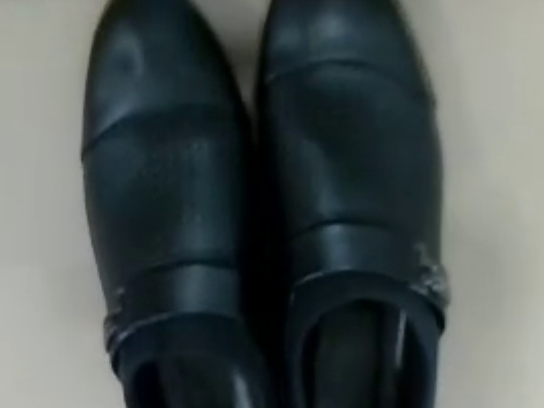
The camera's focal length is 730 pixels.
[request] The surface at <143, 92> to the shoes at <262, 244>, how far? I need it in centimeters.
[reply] 8.9
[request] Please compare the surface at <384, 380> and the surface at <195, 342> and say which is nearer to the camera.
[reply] surface at <195, 342>
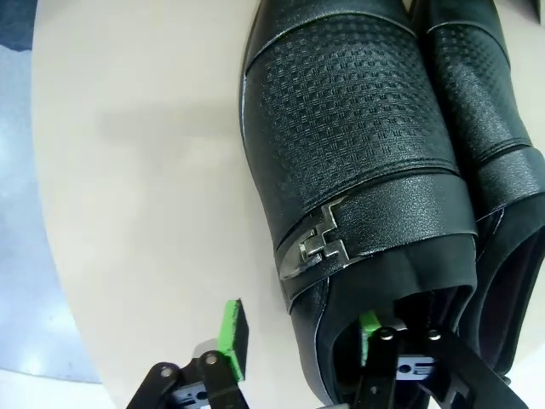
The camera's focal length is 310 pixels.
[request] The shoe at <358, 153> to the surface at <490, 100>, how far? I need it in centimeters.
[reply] 8.7
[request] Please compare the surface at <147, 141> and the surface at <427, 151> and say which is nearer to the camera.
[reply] surface at <427, 151>
